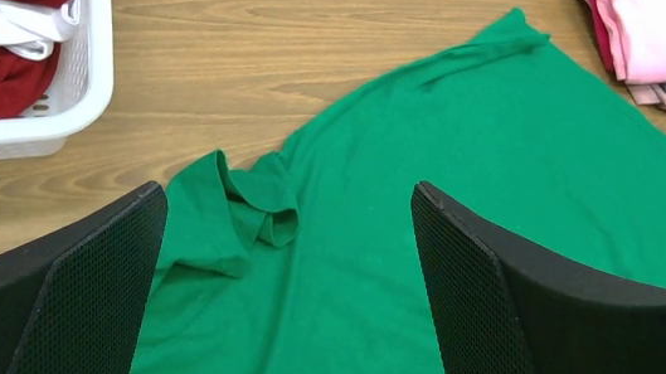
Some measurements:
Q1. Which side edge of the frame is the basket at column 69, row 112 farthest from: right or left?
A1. Right.

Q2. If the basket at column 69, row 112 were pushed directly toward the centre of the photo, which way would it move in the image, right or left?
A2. Right.

